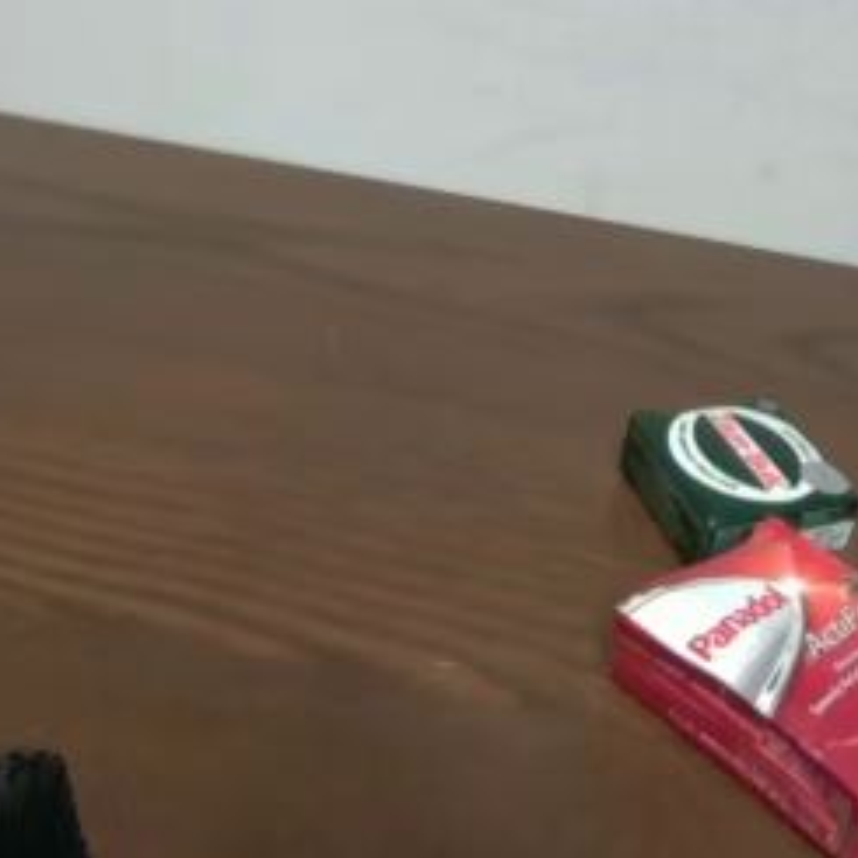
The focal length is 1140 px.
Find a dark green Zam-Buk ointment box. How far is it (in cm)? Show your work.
Pixel: (730, 471)
Endpoints: (636, 488), (843, 476)
Apparent span = √((843 - 636)² + (488 - 476)²) = 207 px
True span ≈ 7.2 cm
Distance = focal length · true span / apparent span = 1140 · 7.2 / 207 = 39.7 cm
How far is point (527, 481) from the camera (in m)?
0.412
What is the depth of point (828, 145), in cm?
57.8
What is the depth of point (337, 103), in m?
0.602
